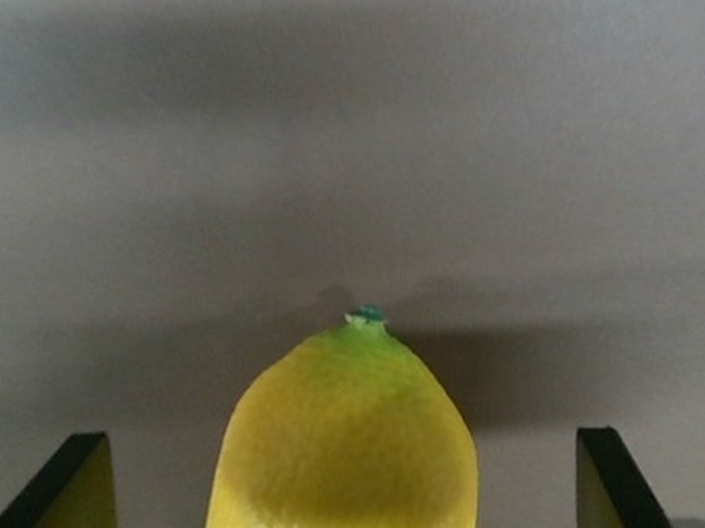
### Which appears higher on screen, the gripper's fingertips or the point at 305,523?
The gripper's fingertips.

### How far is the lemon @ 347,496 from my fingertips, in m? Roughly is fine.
0.02 metres.

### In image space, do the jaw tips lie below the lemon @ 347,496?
No.

